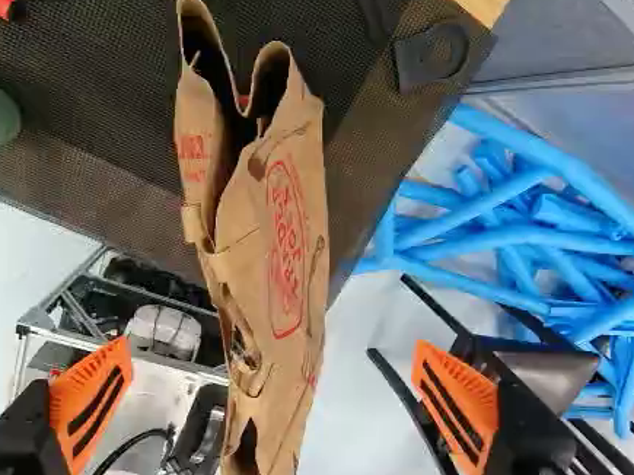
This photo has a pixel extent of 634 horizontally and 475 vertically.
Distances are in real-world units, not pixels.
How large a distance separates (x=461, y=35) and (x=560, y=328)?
1.201 metres

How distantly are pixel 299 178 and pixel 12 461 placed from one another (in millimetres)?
362

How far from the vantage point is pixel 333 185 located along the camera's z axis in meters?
0.545

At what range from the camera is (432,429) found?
1074 mm

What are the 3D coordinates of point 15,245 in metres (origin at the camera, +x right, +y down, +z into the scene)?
(-0.990, 0.022, 1.030)

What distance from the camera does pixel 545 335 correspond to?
1.245 metres

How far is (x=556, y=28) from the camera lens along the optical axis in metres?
0.681

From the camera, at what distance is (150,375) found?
628 mm

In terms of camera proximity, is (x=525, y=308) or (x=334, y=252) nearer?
(x=334, y=252)

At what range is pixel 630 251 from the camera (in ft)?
4.454

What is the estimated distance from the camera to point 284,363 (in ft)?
1.084

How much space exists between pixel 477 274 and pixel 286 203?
4.206 feet

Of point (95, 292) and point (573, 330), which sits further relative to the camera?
point (573, 330)

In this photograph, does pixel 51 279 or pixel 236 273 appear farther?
pixel 51 279

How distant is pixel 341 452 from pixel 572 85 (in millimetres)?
1656

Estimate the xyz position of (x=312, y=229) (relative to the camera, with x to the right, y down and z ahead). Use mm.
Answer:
(-7, -9, 478)

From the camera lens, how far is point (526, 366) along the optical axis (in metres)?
1.058

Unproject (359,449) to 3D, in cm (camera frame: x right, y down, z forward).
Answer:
(20.9, 105.2, 166.7)

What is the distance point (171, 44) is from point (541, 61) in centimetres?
73.8

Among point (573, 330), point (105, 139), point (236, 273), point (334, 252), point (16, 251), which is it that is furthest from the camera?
point (573, 330)

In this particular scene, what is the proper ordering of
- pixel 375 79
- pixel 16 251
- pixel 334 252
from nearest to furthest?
1. pixel 375 79
2. pixel 334 252
3. pixel 16 251

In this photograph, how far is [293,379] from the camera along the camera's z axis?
345mm

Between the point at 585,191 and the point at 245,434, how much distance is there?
1249 millimetres
